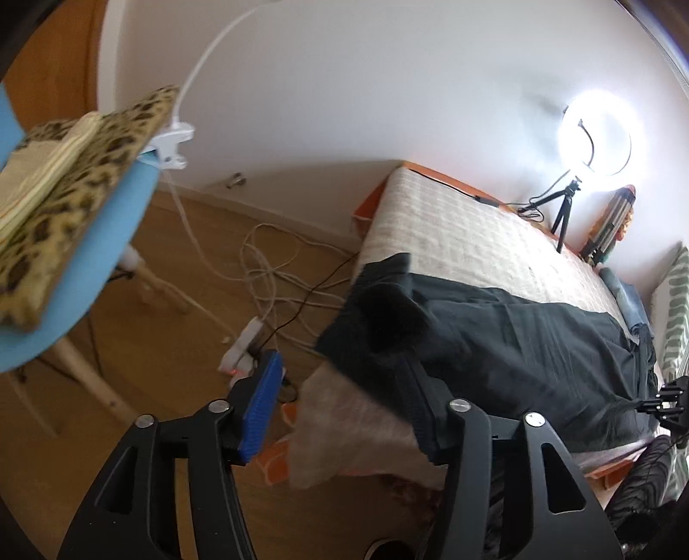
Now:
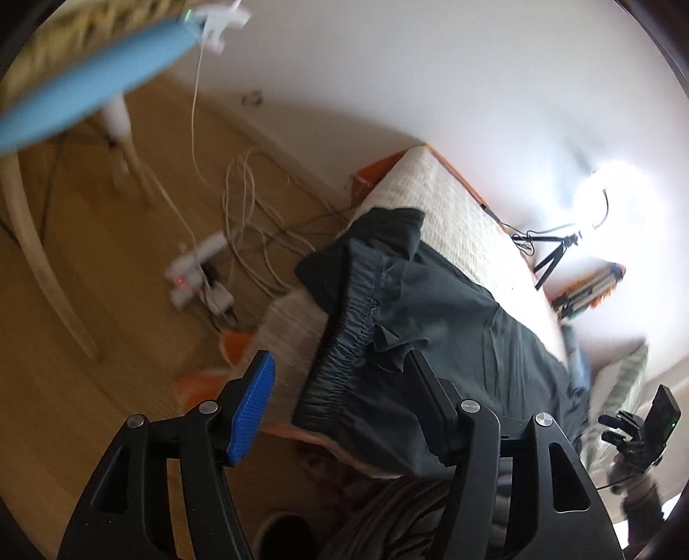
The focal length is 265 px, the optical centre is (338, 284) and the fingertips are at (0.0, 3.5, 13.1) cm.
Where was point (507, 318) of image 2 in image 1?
[523, 308]
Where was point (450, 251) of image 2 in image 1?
[451, 268]
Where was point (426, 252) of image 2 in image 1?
[424, 284]
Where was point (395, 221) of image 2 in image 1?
[385, 274]
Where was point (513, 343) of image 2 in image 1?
[539, 328]
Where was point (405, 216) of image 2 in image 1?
[392, 265]
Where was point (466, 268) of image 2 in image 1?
[472, 276]
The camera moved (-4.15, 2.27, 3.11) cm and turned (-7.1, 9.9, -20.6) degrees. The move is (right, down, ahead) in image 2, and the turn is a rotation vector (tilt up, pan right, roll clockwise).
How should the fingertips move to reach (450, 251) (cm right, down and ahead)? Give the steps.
Same point in image 1: (451, 268)
Lens distortion: small
With the camera's turn undone = (451, 268) rotated by (7.1, -9.9, 20.6) degrees = (406, 268)
Disparity in x = 406 - 450 = -44 px
Pixels from centre = 406 - 338 = 68 px
Depth = (focal length × move right - pixels from centre × move ahead) / disparity = (265 × (-4.15) - 68 × 3.11) / (-44) = (-1099.75 - 211.48) / (-44) = -1311.23 / (-44) = 29.8 cm
Right of the camera ≈ 13.4 cm
Down from the camera ≈ -4.0 cm
Offset = (right, down, depth) - fingertips = (13.4, -4.0, 29.8) - (0.0, 3.5, 13.1) = (13.4, -7.5, 16.7) cm
Would the fingertips close on that exact spot? no
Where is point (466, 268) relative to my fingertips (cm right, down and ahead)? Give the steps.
Same point in image 1: (472, 276)
Lens distortion: small
With the camera's turn undone = (472, 276) rotated by (7.1, -9.9, 20.6) degrees = (420, 282)
Disparity in x = 420 - 466 = -46 px
Pixels from centre = 420 - 338 = 82 px
Depth = (focal length × move right - pixels from centre × move ahead) / disparity = (265 × (-4.15) - 82 × 3.11) / (-46) = (-1099.75 - 255.02) / (-46) = -1354.77 / (-46) = 29.5 cm
Right of the camera ≈ 15.5 cm
Down from the camera ≈ -2.0 cm
Offset = (right, down, depth) - fingertips = (15.5, -2.0, 29.5) - (0.0, 3.5, 13.1) = (15.5, -5.5, 16.4) cm
Would the fingertips close on that exact spot? no
